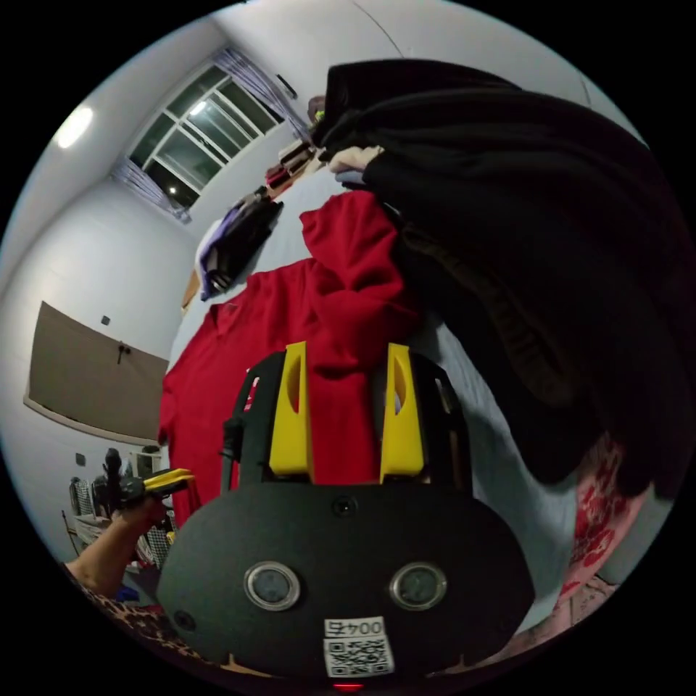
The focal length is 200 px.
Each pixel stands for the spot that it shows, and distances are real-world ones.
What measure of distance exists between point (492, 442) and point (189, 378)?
2.457 feet

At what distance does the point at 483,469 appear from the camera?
0.562ft

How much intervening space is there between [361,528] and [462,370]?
0.735 feet

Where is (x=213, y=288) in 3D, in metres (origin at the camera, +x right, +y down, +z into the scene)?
(-0.488, -0.243, 0.639)

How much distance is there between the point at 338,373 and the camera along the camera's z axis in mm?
256

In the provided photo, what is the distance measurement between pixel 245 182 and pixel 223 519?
10.889ft

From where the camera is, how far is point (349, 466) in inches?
8.91

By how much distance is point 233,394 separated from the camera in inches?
15.13

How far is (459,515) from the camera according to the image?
4.0cm

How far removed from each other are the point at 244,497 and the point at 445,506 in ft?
0.183

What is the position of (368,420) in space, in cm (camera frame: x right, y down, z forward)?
(2.8, 8.0, 23.5)

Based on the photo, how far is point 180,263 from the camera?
2.126 metres

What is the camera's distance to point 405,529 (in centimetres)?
3.9

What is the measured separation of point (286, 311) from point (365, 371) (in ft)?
0.686

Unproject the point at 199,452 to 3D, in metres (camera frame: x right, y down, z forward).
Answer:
(-0.370, 0.249, 0.403)

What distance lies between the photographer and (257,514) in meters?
0.041

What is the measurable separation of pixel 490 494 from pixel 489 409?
0.319ft

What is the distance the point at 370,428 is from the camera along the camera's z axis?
23.2cm
